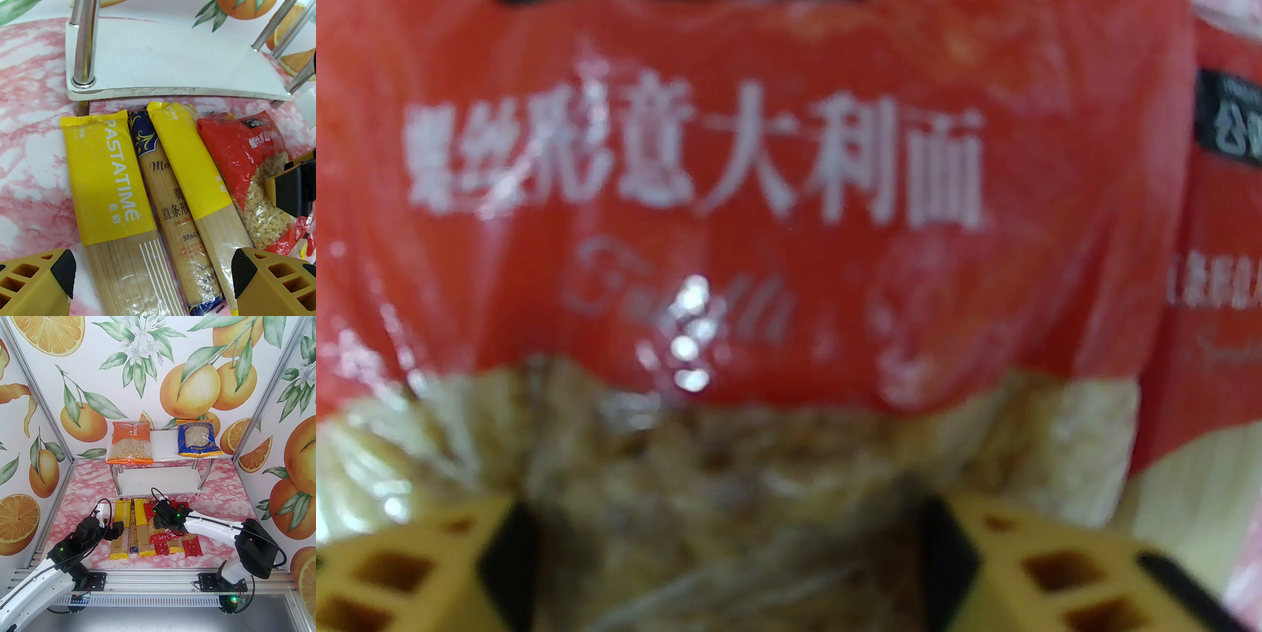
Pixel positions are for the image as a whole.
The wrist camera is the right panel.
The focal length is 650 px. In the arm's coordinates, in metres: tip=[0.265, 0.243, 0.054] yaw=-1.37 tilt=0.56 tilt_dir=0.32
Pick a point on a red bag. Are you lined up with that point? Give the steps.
Red bag: at (727, 143)
Where the gripper would land: (742, 546)
Offset right in the image ≈ -0.001 m
Offset up in the image ≈ 0.057 m
Image right, in the arm's axes = (cos(yaw), sin(yaw)) = (cos(-1.37), sin(-1.37)) = (0.199, -0.980)
Image up, in the arm's axes = (-sin(yaw), cos(yaw)) = (0.980, 0.199)
Move = offset right * image right + offset up * image up = -0.001 * (0.199, -0.980) + 0.057 * (0.980, 0.199) = (0.056, 0.012) m
New position = tip + move = (0.265, 0.243) + (0.056, 0.012) = (0.321, 0.255) m
Length of the move = sqrt(0.056^2 + 0.012^2) = 0.057 m
Lined up (within 0.02 m)? 0.057 >= 0.02, so no
